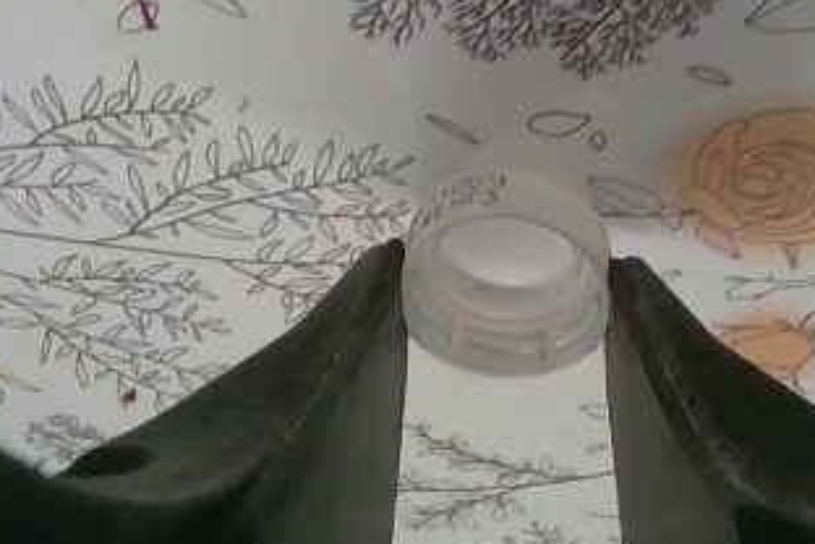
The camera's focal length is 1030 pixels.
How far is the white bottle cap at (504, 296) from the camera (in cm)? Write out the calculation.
True size: about 2.8 cm
Endpoints: (502, 372), (510, 171)
Size in the image = sqrt((510 - 502)^2 + (372 - 171)^2) = 201 px
Distance = focal length * true size / size in the image = 1030 * 2.8 / 201 = 14.3 cm
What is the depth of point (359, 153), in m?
0.153
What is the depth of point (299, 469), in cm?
7.2
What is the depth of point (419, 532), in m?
0.220
